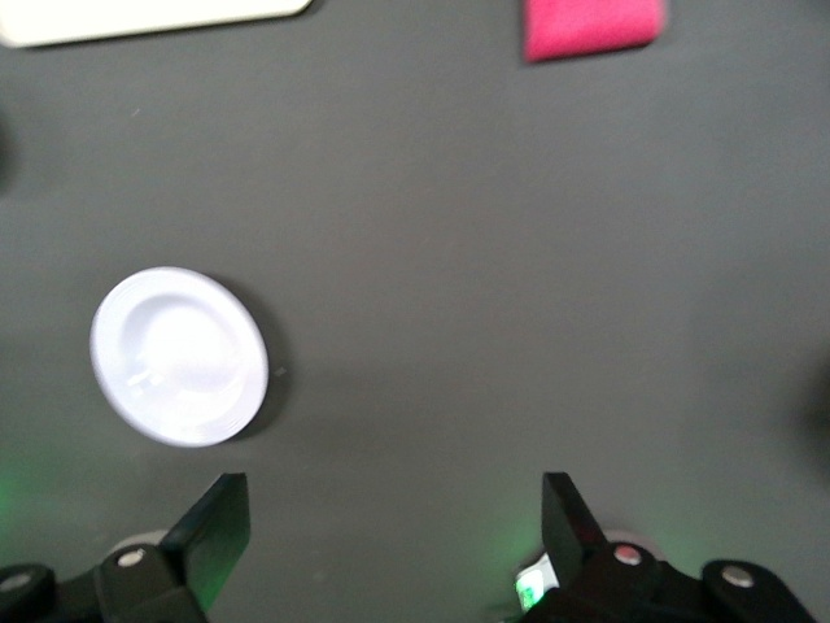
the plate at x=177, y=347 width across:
22.2 centimeters
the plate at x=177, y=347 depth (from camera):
61.6 centimeters
